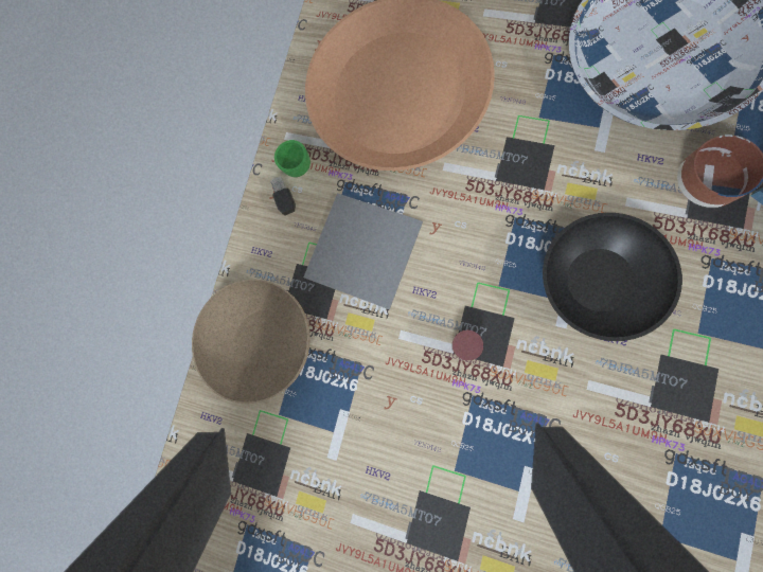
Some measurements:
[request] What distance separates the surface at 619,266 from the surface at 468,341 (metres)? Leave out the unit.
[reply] 0.150
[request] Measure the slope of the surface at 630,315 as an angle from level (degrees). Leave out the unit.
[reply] 37
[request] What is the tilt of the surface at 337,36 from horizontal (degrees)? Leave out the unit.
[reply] 40
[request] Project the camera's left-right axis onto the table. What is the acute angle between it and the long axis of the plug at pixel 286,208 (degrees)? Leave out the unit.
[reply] 68
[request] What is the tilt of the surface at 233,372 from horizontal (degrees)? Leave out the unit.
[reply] 38
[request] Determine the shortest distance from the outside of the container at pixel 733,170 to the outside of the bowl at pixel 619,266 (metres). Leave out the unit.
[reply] 0.055
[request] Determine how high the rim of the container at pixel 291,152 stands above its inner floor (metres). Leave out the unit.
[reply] 0.014
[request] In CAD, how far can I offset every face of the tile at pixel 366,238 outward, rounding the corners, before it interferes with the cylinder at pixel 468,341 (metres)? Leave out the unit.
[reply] 0.065
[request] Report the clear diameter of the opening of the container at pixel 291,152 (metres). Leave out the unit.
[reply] 0.028
